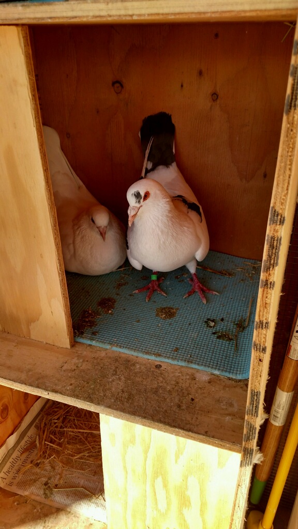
Grasp planning: width of the white pigeon sitting @ (x=165, y=212) in centimeters? Just the number. 10.7
How far are the blue foam mat @ (x=189, y=317) and the white pigeon sitting @ (x=165, y=212) from each other in centimeters? Just the number. 15.1
Find the depth of the blue foam mat @ (x=189, y=317). Use centimeters. Just the number. 64.3
